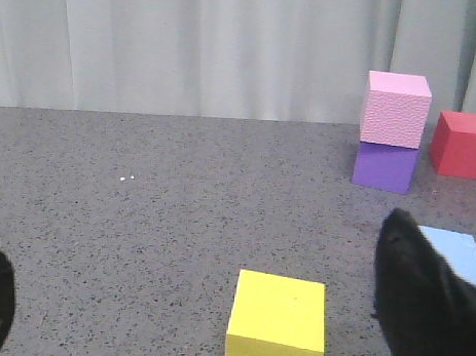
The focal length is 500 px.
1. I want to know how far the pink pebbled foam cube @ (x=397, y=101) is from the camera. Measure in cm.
~51.9 cm
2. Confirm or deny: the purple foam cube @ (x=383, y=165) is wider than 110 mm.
no
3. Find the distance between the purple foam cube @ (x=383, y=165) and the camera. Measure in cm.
~56.2 cm
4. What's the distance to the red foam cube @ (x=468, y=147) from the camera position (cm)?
~58.5 cm
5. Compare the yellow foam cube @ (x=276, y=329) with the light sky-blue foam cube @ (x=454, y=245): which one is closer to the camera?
the yellow foam cube
